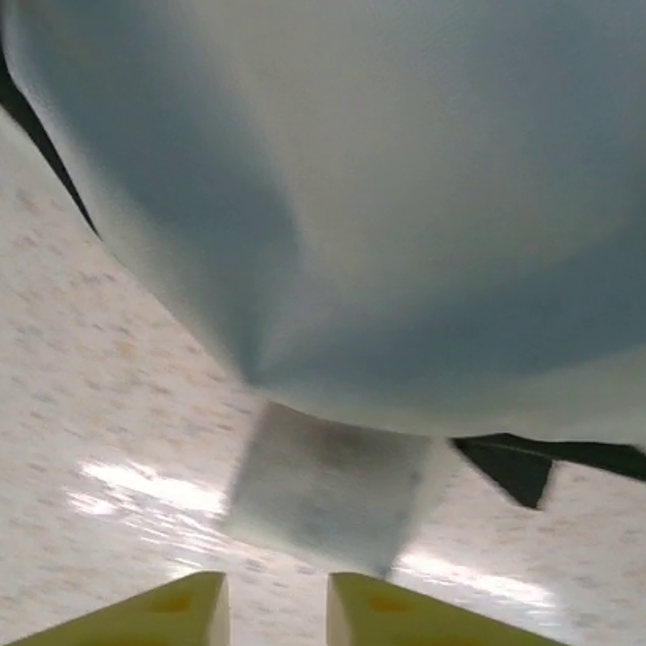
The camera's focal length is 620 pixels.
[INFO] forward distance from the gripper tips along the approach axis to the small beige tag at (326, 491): 6.0 centimeters
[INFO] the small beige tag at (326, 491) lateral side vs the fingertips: right
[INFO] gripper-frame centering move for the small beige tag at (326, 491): right: 1.3 centimeters; down: 2.4 centimeters
